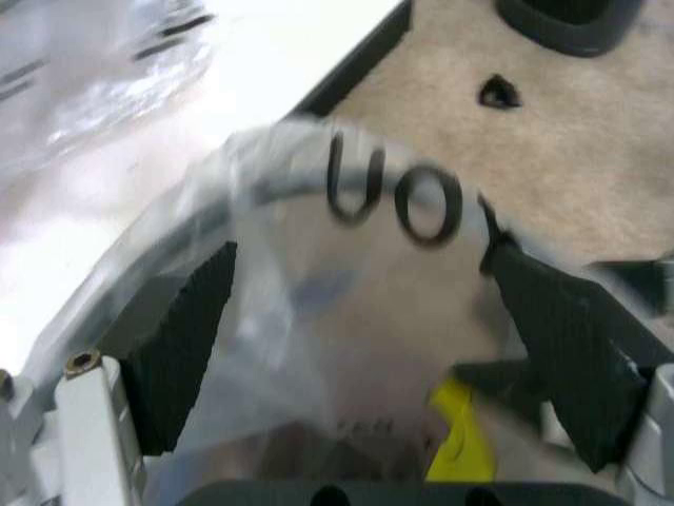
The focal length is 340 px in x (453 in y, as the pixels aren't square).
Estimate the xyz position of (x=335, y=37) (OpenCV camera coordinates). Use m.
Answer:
(0.001, -0.235, 0.490)

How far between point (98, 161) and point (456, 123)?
0.472 meters

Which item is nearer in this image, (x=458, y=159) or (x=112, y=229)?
(x=112, y=229)

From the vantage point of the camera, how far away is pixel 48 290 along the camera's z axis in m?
0.321

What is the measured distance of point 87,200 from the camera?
0.315 m

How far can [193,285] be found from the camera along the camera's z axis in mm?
98

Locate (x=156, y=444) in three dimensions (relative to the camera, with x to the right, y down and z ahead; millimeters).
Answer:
(-42, 33, 80)

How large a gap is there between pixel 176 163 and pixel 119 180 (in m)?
0.058

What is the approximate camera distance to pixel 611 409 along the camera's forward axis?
0.074 metres

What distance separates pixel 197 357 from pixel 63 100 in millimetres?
227

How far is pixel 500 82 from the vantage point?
0.562 metres

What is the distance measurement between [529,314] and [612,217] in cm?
46.7

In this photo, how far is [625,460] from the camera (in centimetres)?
7.4

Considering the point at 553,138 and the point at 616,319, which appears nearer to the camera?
the point at 616,319

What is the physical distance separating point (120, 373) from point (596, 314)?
110 mm

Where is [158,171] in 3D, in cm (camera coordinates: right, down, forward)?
(-18.6, -6.7, 35.9)

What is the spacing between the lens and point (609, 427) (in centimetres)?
7.5

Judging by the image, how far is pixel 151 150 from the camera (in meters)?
0.342

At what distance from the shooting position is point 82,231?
323 millimetres

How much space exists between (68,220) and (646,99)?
770 mm

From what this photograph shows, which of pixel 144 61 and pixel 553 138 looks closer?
pixel 144 61

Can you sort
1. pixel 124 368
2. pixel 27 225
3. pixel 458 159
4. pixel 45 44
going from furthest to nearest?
pixel 458 159
pixel 27 225
pixel 45 44
pixel 124 368

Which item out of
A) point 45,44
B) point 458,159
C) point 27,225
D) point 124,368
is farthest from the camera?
point 458,159
